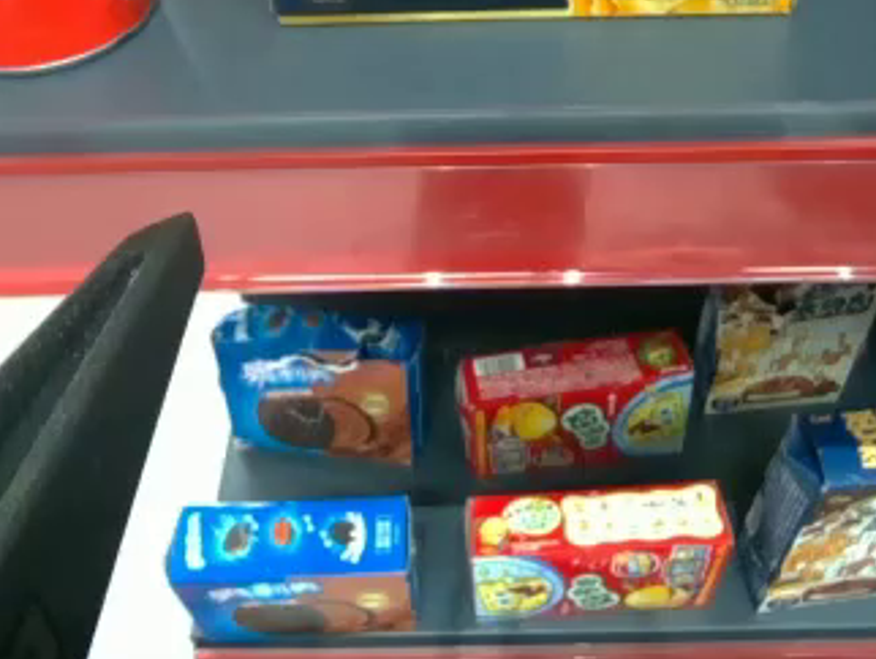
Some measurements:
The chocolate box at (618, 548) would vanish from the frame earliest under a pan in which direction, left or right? Left.
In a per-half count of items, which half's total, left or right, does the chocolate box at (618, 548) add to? Right.
